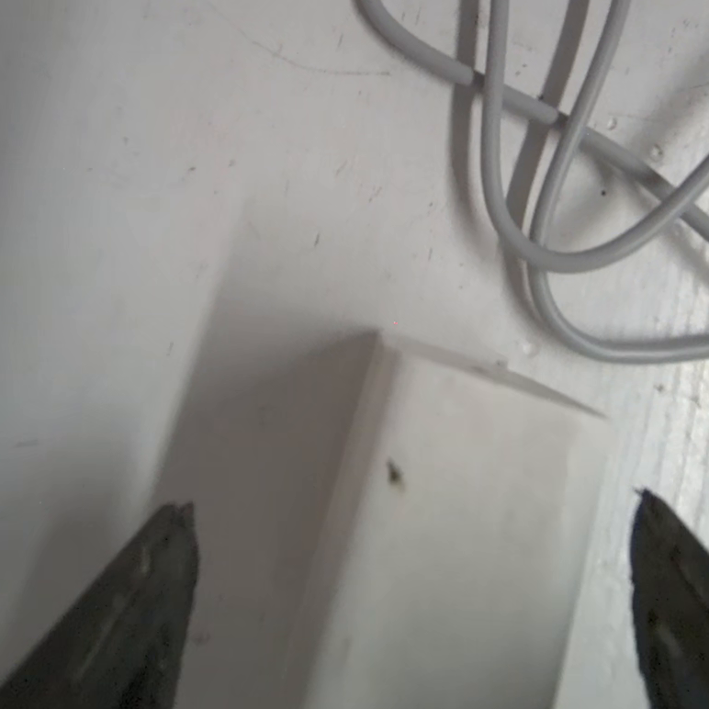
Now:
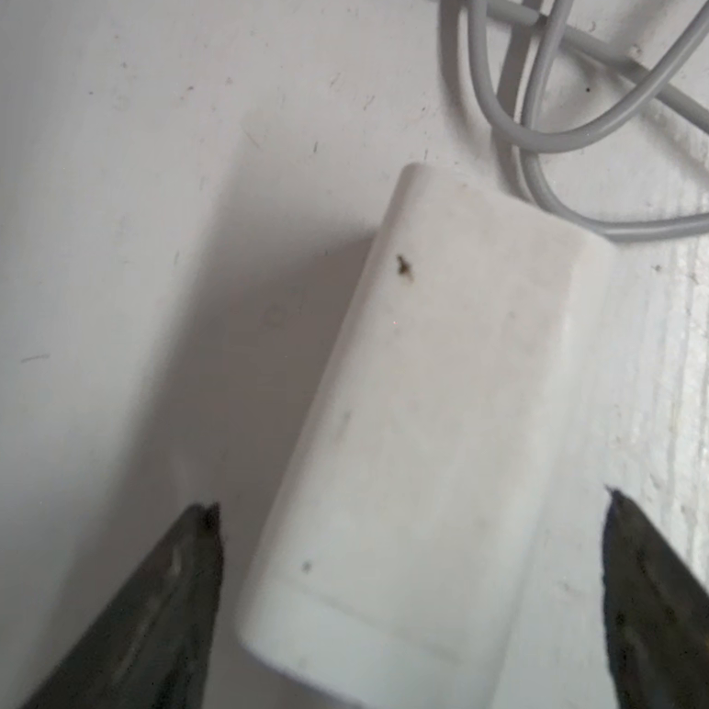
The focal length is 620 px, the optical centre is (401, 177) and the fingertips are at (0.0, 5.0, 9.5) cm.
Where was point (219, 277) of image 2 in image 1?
[211, 373]
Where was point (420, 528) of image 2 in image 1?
out of view
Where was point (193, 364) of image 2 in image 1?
[183, 461]
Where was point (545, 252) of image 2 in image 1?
[539, 443]
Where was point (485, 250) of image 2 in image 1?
[477, 448]
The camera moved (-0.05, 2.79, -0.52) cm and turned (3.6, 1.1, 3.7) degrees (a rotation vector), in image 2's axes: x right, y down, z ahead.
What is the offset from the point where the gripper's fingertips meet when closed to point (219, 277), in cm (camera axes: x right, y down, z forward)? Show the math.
Same point in image 1: (211, 373)
Lens distortion: small
Without the rotation = (211, 373) rotated by (-3.6, -1.1, -3.7) degrees = (208, 431)
Shift in y = 431 - 277 = 154 px
Pixels from centre = 431 - 177 = 254 px
Depth = (focal length * move down - pixels from centre * move ahead) / shift = (620 * 2.79 - 254 * (-0.52)) / 154 = (1729.8 - (-132.08)) / 154 = 1861.88 / 154 = 12.1 cm
Right of the camera ~ -3.6 cm
Down from the camera ~ 1.8 cm
From the fingertips = (right, down, depth) - fingertips = (-3.6, 1.8, 12.1) - (0.0, 5.0, 9.5) = (-3.6, -3.2, 2.6) cm
Is that point where the fingertips would close? no
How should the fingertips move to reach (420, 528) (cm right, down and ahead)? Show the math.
Same point in image 1: out of view, so can't triangulate
Estimated depth ~ 7.5 cm
Right of the camera ~ 0.2 cm
Down from the camera ~ 4.0 cm
From the fingertips = (right, down, depth) - fingertips = (0.2, 4.0, 7.5) - (0.0, 5.0, 9.5) = (0.2, -1.0, -2.0) cm
Is that point where the fingertips would close? no
